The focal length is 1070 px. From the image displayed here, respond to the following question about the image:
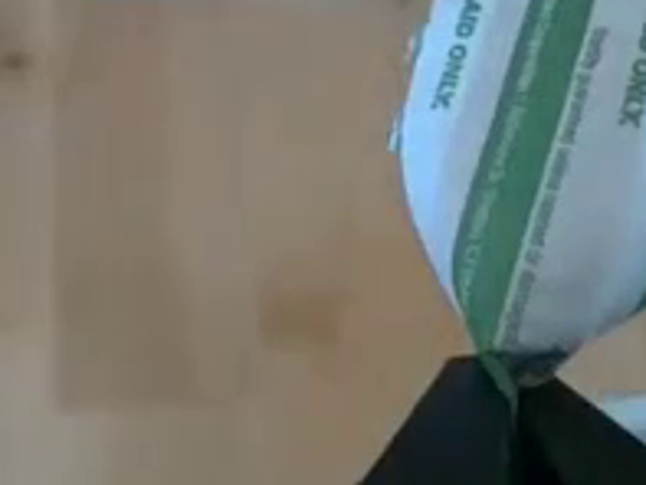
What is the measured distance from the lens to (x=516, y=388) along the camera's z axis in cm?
9.9

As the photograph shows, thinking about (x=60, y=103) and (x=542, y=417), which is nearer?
(x=542, y=417)

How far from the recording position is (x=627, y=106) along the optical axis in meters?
0.10

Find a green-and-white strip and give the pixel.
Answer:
(578,106)

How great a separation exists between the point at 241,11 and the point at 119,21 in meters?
0.03

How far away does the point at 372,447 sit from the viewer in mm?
224

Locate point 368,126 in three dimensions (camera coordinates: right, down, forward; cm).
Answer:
(1.2, -3.0, 27.0)

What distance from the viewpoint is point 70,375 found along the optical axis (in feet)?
0.74

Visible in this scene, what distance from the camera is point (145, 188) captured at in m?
0.25

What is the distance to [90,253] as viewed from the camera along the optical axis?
0.24 metres

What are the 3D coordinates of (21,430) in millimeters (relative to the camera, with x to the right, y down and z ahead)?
(-59, 37, 217)

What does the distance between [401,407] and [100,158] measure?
0.302 feet

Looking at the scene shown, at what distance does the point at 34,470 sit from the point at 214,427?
0.117 feet

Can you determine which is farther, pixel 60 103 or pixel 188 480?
pixel 60 103

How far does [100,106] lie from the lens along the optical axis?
0.863 feet

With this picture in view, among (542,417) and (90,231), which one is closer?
(542,417)

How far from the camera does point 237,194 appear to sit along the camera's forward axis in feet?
0.83

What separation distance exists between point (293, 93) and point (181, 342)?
0.249 feet
